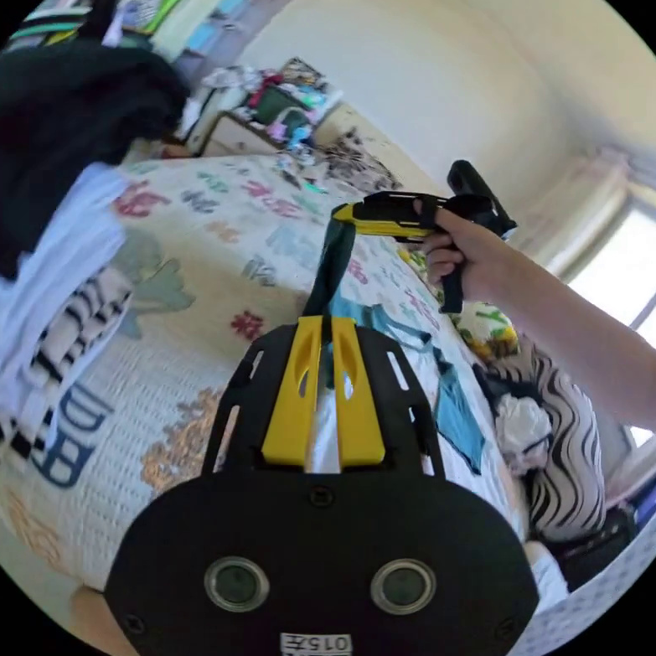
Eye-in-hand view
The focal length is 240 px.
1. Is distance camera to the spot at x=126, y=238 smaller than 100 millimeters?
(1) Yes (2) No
(2) No
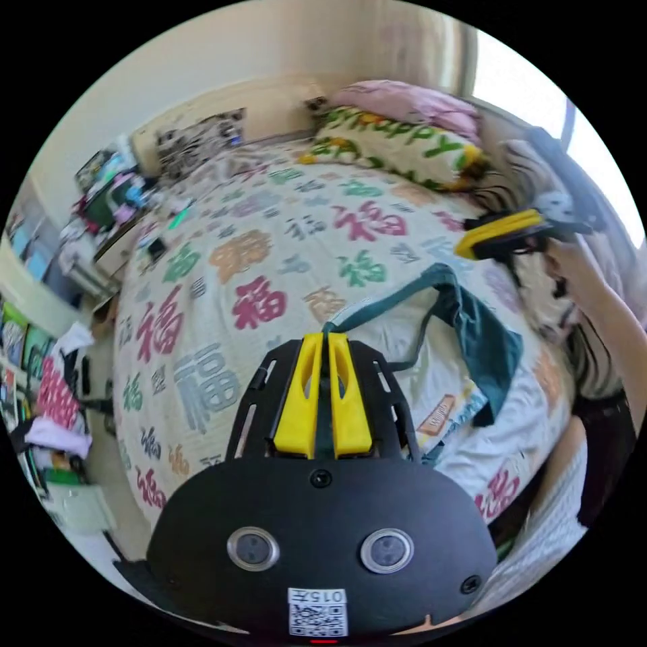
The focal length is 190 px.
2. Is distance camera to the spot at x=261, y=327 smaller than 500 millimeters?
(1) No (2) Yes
(2) Yes
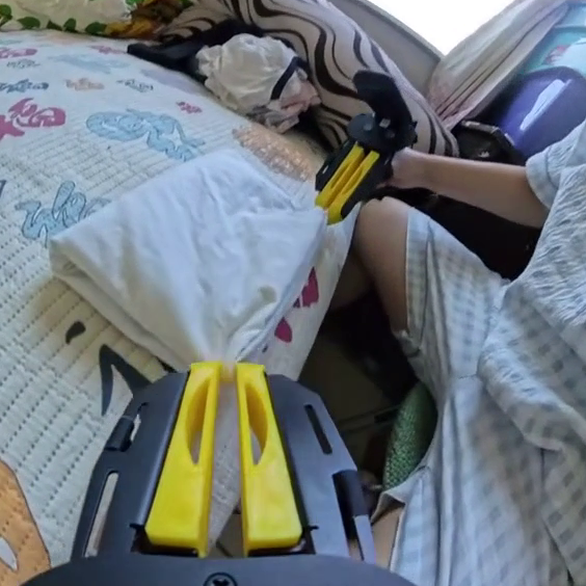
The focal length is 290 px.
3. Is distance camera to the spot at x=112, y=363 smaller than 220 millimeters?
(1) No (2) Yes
(2) Yes
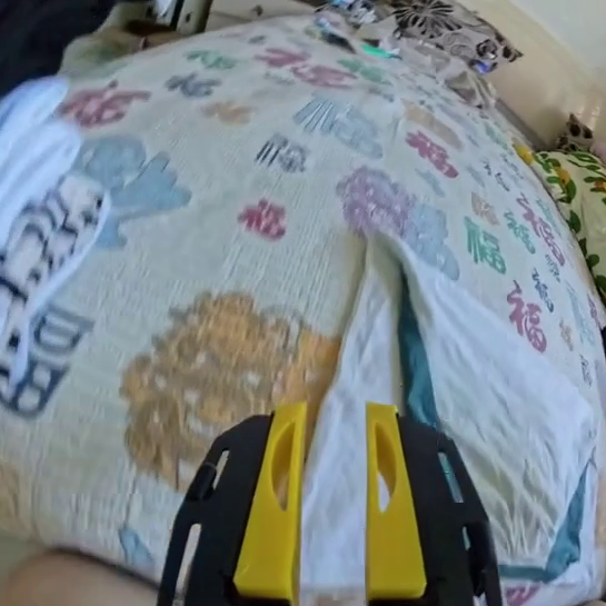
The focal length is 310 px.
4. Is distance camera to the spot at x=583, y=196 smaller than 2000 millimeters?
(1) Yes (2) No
(1) Yes
